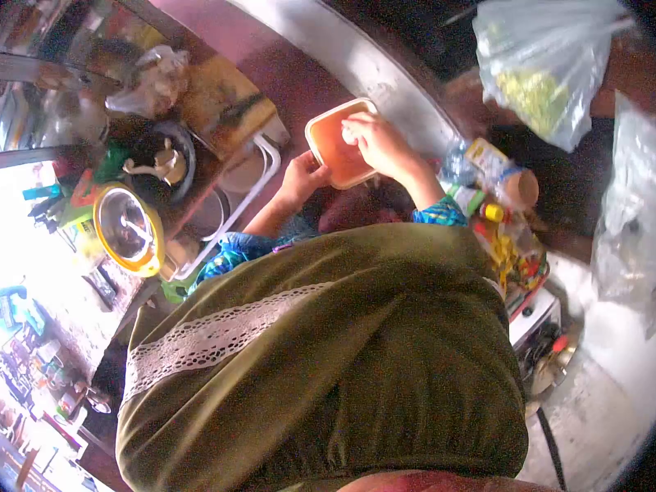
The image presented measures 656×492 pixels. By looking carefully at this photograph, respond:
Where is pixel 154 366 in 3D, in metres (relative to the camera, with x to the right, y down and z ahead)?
(-0.144, 0.104, 0.159)

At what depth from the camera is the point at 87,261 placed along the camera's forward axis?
0.523 m

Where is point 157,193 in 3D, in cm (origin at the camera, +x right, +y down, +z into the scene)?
(-40.1, -12.2, 49.0)

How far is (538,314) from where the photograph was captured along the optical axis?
716 millimetres

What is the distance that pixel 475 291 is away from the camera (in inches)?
10.90

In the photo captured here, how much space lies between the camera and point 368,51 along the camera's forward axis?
2.183 ft

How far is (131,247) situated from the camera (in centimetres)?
51.6

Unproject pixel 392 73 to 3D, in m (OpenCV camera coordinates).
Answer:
(0.232, -0.584, 0.699)

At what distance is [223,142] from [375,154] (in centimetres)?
35.6

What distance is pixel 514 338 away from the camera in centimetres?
75.2

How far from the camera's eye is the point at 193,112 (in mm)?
452

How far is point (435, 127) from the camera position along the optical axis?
2.597ft

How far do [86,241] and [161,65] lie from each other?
0.545 m

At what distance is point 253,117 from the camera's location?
49.5 centimetres
